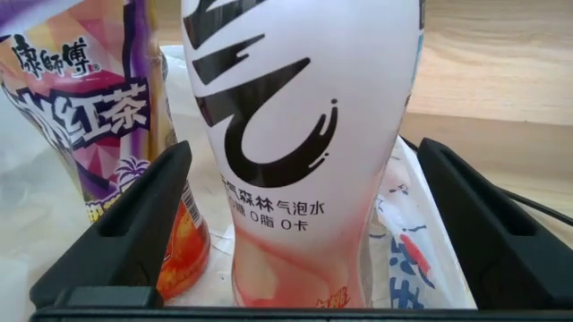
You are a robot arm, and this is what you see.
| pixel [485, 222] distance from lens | 81mm |
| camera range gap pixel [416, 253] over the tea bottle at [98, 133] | 34mm |
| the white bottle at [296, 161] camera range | 71mm |
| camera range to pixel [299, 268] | 96mm |
